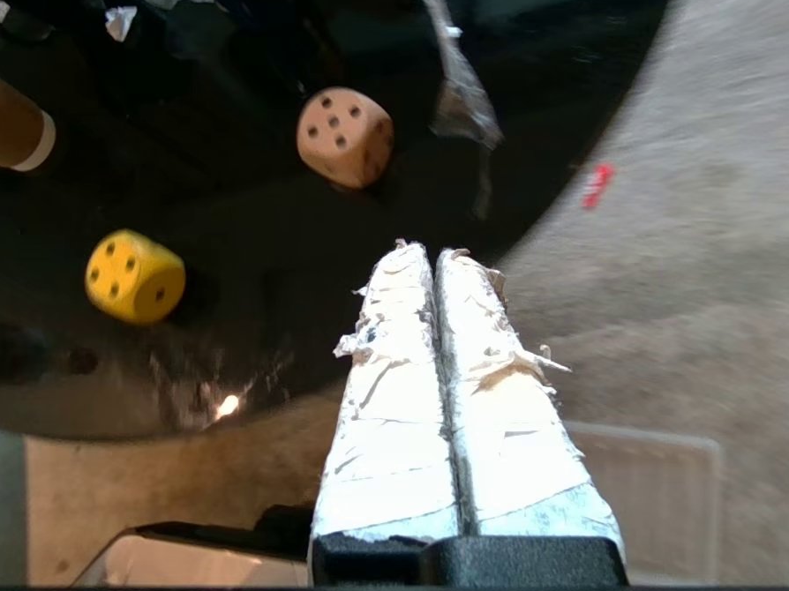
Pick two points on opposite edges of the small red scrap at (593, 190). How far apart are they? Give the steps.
Real span ≈ 7.5 cm
Opposite edges: (584, 208), (608, 164)
Span in the image = √((608 - 584)² + (208 - 164)²) = 50 px
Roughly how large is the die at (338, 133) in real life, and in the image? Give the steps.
Real span ≈ 6.9 cm
Opposite edges: (300, 114), (389, 158)
Span in the image = √((389 - 300)² + (158 - 114)²) = 99 px
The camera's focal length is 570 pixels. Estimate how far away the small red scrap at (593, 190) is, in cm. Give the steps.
Depth = focal length · real span / span in the image = 570 · 7.5 / 50 = 85.5 cm
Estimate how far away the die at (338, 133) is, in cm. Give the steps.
Depth = focal length · real span / span in the image = 570 · 6.9 / 99 = 39.7 cm
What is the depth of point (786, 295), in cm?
71.2
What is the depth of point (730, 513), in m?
0.680
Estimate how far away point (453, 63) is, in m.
0.412
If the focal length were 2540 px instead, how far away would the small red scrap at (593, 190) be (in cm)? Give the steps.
Depth = focal length · real span / span in the image = 2540 · 7.5 / 50 = 381.0 cm
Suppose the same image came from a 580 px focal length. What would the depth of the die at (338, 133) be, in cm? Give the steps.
Depth = focal length · real span / span in the image = 580 · 6.9 / 99 = 40.4 cm
